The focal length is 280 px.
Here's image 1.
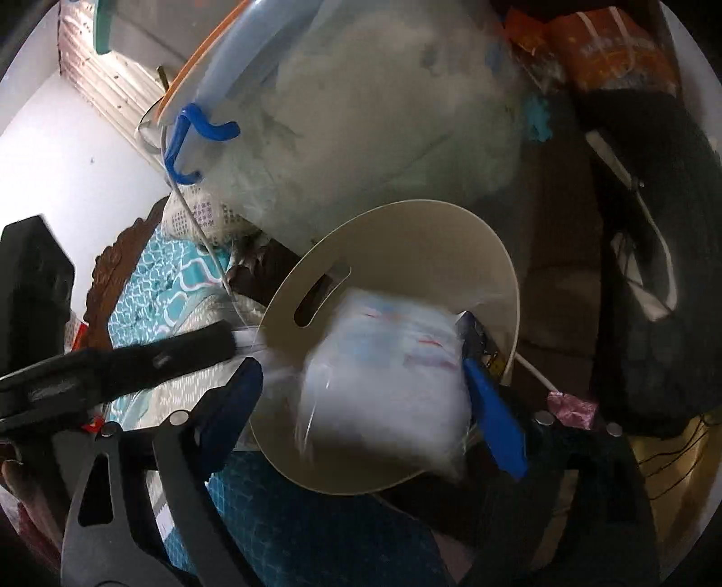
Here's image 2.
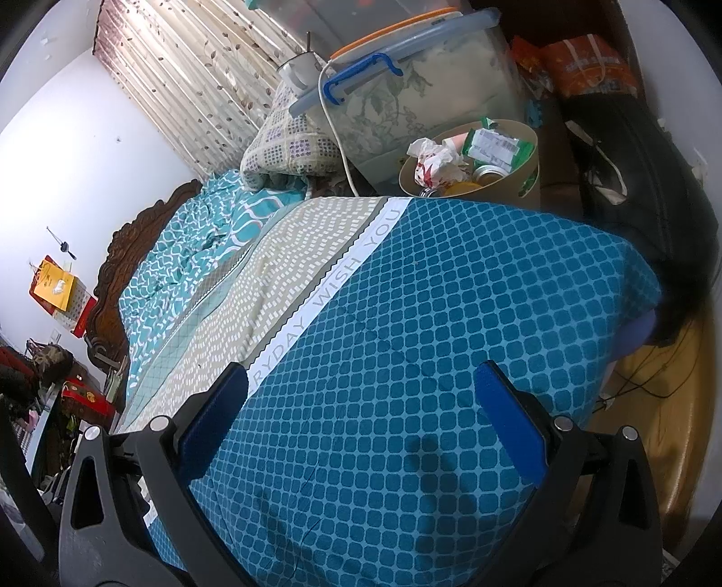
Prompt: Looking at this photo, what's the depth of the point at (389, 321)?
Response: 222 millimeters.

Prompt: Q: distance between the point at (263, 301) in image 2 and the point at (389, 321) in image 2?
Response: 233 millimeters.

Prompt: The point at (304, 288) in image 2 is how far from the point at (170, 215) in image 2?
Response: 2307 millimeters.

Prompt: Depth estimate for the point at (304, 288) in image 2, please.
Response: 337 millimeters.

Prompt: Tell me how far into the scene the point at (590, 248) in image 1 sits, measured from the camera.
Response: 274 millimeters.

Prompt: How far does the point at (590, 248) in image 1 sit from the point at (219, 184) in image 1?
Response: 504 millimeters.

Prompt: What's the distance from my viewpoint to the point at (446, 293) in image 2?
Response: 204 millimeters.

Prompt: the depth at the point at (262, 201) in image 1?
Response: 323 millimeters.

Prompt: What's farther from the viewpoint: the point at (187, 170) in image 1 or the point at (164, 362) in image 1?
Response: The point at (187, 170) in image 1.

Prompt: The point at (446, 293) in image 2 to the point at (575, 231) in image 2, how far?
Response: 114 millimeters.

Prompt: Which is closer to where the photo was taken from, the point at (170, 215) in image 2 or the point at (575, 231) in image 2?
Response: The point at (575, 231) in image 2.

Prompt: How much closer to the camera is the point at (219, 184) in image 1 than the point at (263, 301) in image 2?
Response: 70 millimeters.

